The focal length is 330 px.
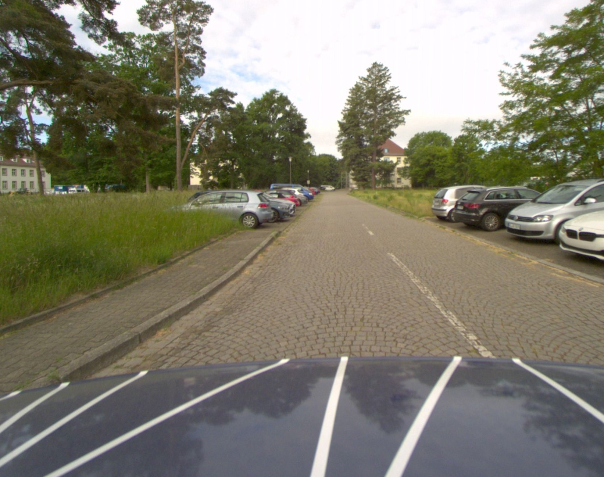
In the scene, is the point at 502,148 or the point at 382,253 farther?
the point at 502,148

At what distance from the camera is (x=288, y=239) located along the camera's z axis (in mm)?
11451

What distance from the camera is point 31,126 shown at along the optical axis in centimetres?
5451

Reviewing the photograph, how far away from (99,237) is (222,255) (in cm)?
271

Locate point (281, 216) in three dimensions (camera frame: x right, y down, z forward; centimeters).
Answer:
(-83, -103, 1530)

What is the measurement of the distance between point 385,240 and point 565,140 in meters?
13.0

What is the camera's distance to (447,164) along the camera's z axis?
66525mm

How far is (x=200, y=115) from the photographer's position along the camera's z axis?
5714 cm

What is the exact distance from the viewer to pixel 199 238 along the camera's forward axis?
9.12 metres

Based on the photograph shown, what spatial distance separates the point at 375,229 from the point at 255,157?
215 feet

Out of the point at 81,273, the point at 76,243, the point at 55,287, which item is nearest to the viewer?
the point at 55,287

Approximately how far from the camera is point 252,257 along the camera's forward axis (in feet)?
27.1

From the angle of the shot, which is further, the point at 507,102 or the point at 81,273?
the point at 507,102

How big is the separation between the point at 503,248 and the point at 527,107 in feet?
28.4

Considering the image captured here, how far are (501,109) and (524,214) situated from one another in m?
9.29

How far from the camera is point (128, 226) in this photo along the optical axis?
6960 millimetres

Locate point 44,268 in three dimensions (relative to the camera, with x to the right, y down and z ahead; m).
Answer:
(-3.42, 0.35, 5.14)

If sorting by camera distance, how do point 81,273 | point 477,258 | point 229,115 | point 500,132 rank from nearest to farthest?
point 81,273 < point 477,258 < point 500,132 < point 229,115

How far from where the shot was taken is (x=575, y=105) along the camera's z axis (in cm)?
1361

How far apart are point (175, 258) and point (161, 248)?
0.35 m

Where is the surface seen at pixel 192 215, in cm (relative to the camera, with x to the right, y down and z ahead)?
(-309, -73, 1016)

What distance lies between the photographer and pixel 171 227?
8.41 m

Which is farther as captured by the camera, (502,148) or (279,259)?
(502,148)
